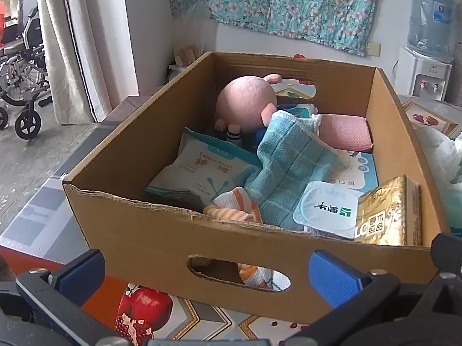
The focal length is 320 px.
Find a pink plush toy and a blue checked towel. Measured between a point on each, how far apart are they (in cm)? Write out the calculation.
Pink plush toy: pixel (245, 101), depth ≈ 43.3 cm
Blue checked towel: pixel (290, 164), depth ≈ 36.2 cm
Difference across the image ≈ 10.0 cm
Depth difference = 43.3 - 36.2 = 7.1 cm
Straight-line distance = √(difference across the image² + depth difference²) = √(10.0² + 7.1²) = 12.3 cm
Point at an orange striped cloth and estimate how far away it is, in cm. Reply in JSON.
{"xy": [234, 208], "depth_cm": 29.9}
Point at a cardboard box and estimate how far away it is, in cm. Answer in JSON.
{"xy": [162, 241], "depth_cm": 23.2}
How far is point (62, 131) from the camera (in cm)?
163.4
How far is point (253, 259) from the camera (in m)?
0.21
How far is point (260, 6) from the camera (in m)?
1.78
